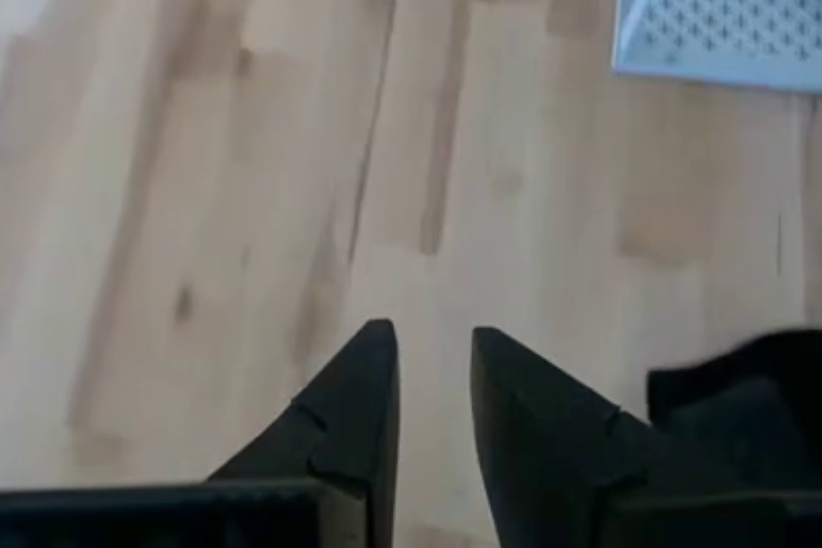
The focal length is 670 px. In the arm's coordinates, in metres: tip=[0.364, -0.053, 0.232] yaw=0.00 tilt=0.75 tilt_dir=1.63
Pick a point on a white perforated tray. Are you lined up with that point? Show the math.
White perforated tray: at (750, 13)
Where the gripper would land if lowered vertically: (429, 460)
Offset right in the picture ≈ 0.185 m
Offset up in the picture ≈ 0.230 m
Picture right, in the arm's axes = (cos(yaw), sin(yaw)) = (cos(0.00), sin(0.00)) = (1.000, 0.000)
Picture up, in the arm's axes = (-sin(yaw), cos(yaw)) = (0.000, 1.000)
Move = offset right * picture right + offset up * picture up = 0.185 * (1.000, 0.000) + 0.230 * (0.000, 1.000) = (0.185, 0.230) m
Goal = tip + move = (0.364, -0.053) + (0.185, 0.230) = (0.549, 0.177) m
Distance to move = sqrt(0.185^2 + 0.230^2) = 0.295 m
Lined up (within 0.02 m)? 0.295 >= 0.02, so no
